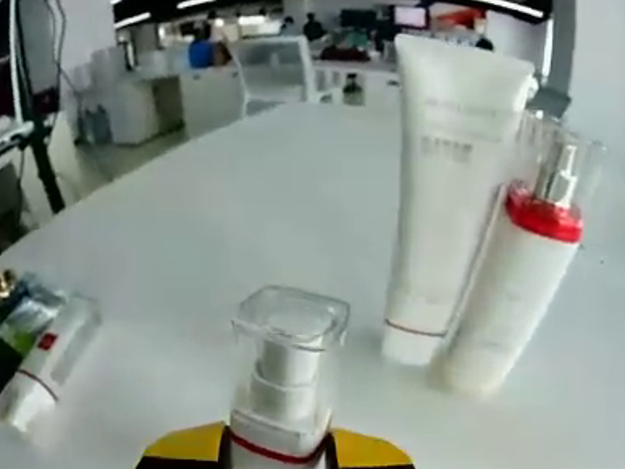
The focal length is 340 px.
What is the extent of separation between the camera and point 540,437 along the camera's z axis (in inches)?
6.02

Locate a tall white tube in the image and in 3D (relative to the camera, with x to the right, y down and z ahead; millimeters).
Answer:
(446, 175), at (58, -26, 140)

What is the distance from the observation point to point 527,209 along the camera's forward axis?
127 millimetres

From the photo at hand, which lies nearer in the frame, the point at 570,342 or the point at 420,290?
the point at 420,290

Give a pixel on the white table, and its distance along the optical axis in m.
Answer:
[228,223], 0.356 m

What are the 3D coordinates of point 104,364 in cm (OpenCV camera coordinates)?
(-14.5, 8.8, 19.4)

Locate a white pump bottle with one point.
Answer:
(283, 401)

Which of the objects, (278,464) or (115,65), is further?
(115,65)

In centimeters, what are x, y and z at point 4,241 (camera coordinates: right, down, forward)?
(-196.9, -2.2, 154.2)

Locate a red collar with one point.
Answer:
[543,217]

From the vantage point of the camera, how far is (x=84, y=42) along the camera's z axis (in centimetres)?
297.1

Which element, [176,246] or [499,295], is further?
[176,246]

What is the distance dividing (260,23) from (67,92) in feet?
9.285

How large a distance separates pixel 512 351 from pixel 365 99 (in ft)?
7.022

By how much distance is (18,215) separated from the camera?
4.418 feet

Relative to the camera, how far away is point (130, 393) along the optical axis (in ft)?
0.583

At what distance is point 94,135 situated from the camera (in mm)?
3261

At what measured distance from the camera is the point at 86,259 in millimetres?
299

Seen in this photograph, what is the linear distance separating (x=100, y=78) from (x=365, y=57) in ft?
8.850

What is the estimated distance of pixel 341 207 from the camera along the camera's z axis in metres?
0.391

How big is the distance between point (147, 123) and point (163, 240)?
3346 mm
